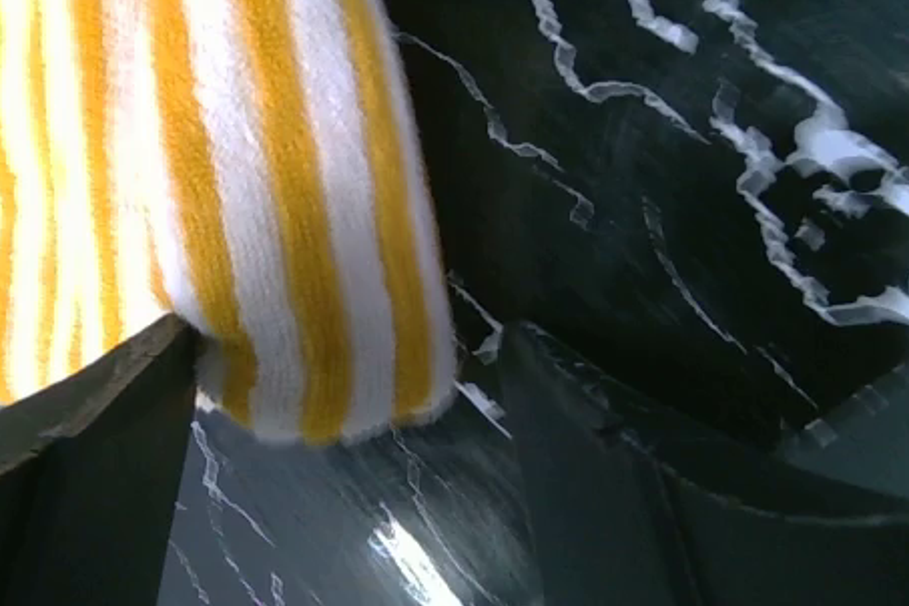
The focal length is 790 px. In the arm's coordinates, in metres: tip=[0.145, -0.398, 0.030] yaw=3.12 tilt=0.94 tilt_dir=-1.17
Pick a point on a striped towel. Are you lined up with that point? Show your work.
Striped towel: pixel (13, 137)
Going straight down, the gripper lands at: (352, 345)
Error right in the image ≈ -0.100 m
Error up in the image ≈ 0.044 m
Image right, in the arm's axes = (cos(yaw), sin(yaw)) = (cos(3.12), sin(3.12)) = (-1.000, 0.022)
Image up, in the arm's axes = (-sin(yaw), cos(yaw)) = (-0.022, -1.000)
Move = error right · image right + error up · image up = -0.100 · (-1.000, 0.022) + 0.044 · (-0.022, -1.000) = (0.099, -0.046) m
Target = tip + move = (0.145, -0.398) + (0.099, -0.046) = (0.244, -0.444) m
Length of the move = √(0.099² + (-0.046)²) = 0.109 m
Lined up (within 0.02 m)? 0.109 ≥ 0.02, so no
